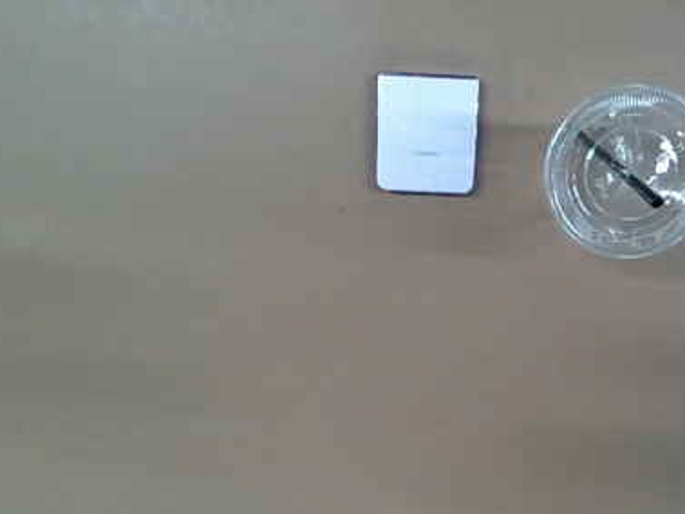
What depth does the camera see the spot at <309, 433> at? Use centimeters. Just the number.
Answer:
60.4
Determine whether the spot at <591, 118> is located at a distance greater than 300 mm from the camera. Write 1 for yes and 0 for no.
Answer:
1
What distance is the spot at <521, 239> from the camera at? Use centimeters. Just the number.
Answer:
54.5
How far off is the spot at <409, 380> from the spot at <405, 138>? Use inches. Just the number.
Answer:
7.8
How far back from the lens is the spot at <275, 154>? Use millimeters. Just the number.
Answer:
568
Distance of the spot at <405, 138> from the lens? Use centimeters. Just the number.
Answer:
53.7
